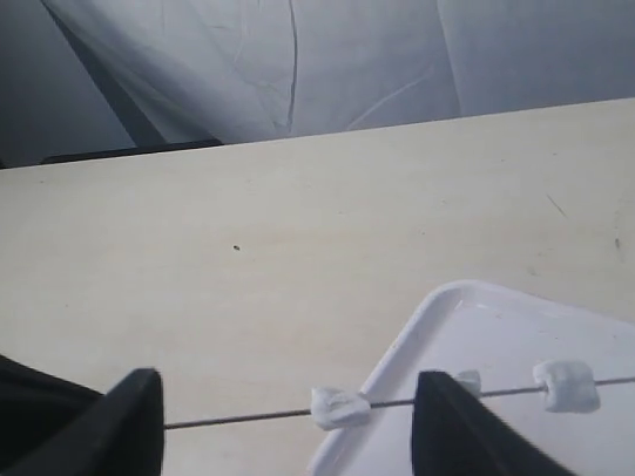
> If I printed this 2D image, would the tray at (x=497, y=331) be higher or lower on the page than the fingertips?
higher
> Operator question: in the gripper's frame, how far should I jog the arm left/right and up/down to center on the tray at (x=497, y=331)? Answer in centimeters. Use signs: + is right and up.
(13.8, -10.7)
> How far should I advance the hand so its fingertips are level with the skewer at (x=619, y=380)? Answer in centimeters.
18.0
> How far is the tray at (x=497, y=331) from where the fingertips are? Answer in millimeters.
295
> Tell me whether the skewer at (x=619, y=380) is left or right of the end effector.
right
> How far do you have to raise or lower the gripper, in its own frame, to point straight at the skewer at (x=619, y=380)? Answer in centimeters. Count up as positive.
-10.8
